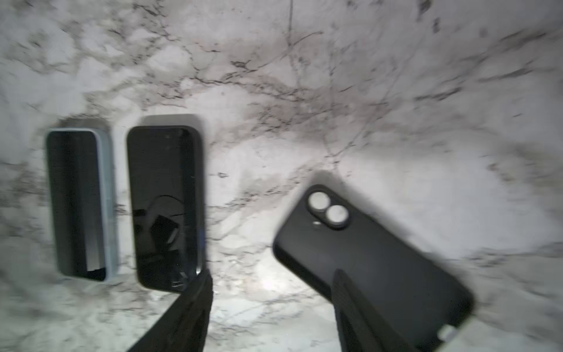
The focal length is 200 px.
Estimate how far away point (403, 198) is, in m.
0.16
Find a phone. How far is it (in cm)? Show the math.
Pixel: (165, 153)
Edge pixels: (163, 126), (171, 291)
Span in pixels = √((171 − 163)² + (291 − 126)²) = 165 px
Real span ≈ 14.8 cm
Distance = focal length × real span / span in pixels = 200 × 14.8 / 165 = 17.9 cm
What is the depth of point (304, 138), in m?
0.17
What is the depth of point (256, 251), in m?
0.18
